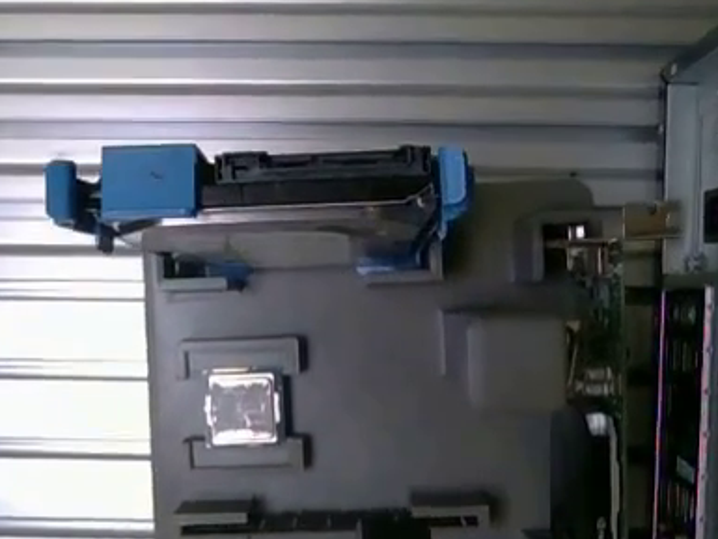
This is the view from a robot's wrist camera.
<question>What distance separates the small square processor chip at [243, 407] from the point at [633, 112] (cm)?</question>
<answer>23.6 centimetres</answer>
<question>What distance separates the point at [577, 517] from the grey parts tray at [360, 401] (cm)?</question>
<answer>11.2 centimetres</answer>
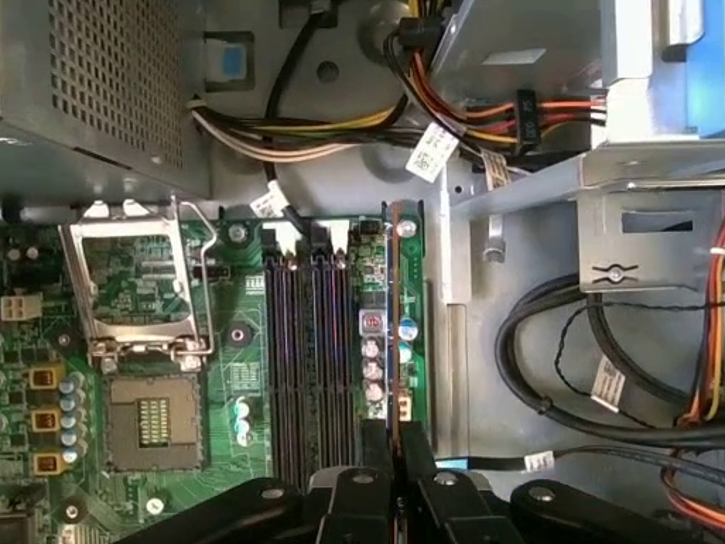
<question>What distance separates the metal drive cage at [636, 245] from the open processor socket at [144, 345] (cm)?</question>
<answer>19.5 centimetres</answer>
<question>What distance separates the point at [222, 226] from the point at [694, 287] (cm)?</question>
<answer>18.3 centimetres</answer>
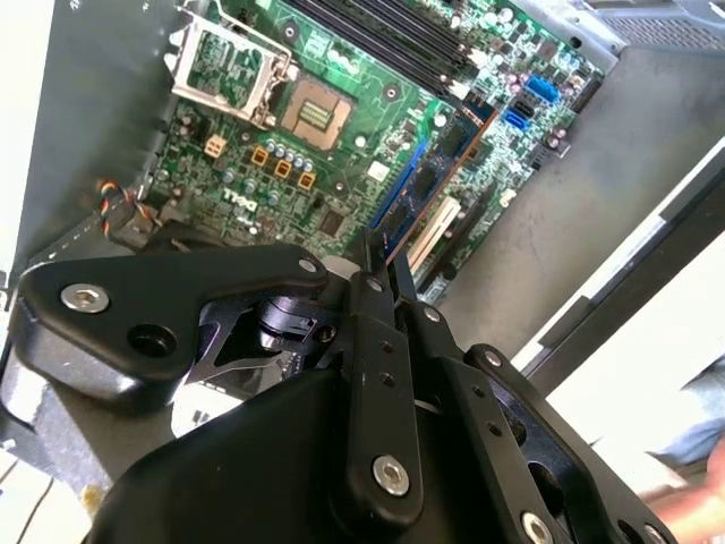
<question>What distance separates the ram at [425, 181] from the point at [546, 47] (cm)?</question>
<answer>20.5 centimetres</answer>
<question>What distance separates the point at [24, 416] from the point at [324, 207] (cm)?</question>
<answer>28.2 centimetres</answer>
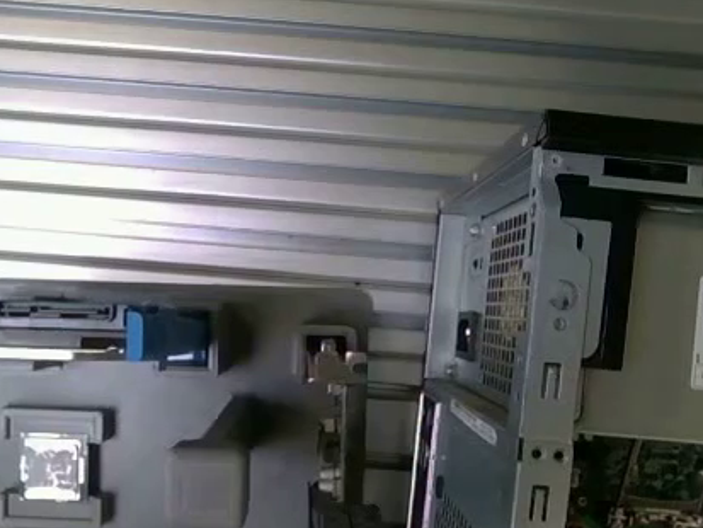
<question>What distance separates the point at [344, 189] from the point at [506, 58] (cm)?</question>
<answer>11.7 centimetres</answer>
<question>What distance separates the point at [4, 2] from the point at [669, 22] (cm)?</question>
<answer>37.7 centimetres</answer>
